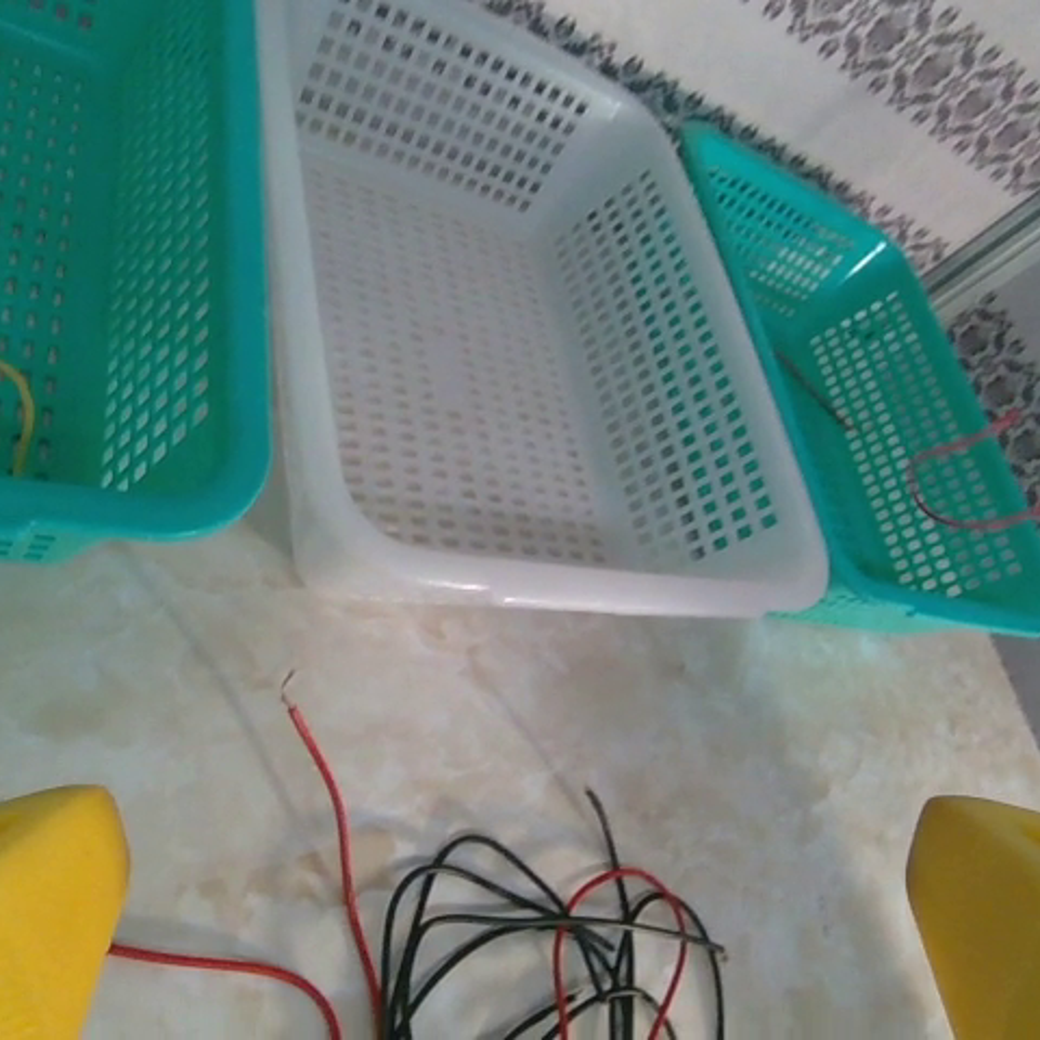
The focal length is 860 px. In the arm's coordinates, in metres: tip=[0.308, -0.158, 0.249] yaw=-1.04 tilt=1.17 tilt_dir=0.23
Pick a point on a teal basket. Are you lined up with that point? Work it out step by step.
Teal basket: pixel (50, 185)
Going straight down, the gripper lands at: (58, 1015)
Offset right in the picture ≈ -0.100 m
Offset up in the picture ≈ 0.312 m
Picture right, in the arm's axes = (cos(yaw), sin(yaw)) = (cos(-1.04), sin(-1.04)) = (0.506, -0.862)
Picture up, in the arm's axes = (-sin(yaw), cos(yaw)) = (0.862, 0.506)
Move = offset right × picture right + offset up × picture up = -0.100 × (0.506, -0.862) + 0.312 × (0.862, 0.506) = (0.218, 0.244) m
New position = tip + move = (0.308, -0.158) + (0.218, 0.244) = (0.526, 0.086) m
Distance to move = √(0.218² + 0.244²) = 0.327 m
Lined up (within 0.02 m)? 0.327 ≥ 0.02, so no
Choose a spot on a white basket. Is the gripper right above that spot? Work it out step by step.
White basket: pixel (531, 417)
Going straight down, the gripper lands at: (58, 1015)
Offset right in the picture ≈ 0.159 m
Offset up in the picture ≈ 0.306 m
Picture right, in the arm's axes = (cos(yaw), sin(yaw)) = (cos(-1.04), sin(-1.04)) = (0.506, -0.862)
Picture up, in the arm's axes = (-sin(yaw), cos(yaw)) = (0.862, 0.506)
Move = offset right × picture right + offset up × picture up = 0.159 × (0.506, -0.862) + 0.306 × (0.862, 0.506) = (0.344, 0.018) m
New position = tip + move = (0.308, -0.158) + (0.344, 0.018) = (0.652, -0.140) m
Distance to move = √(0.344² + 0.018²) = 0.344 m
Lined up (within 0.02 m)? 0.344 ≥ 0.02, so no
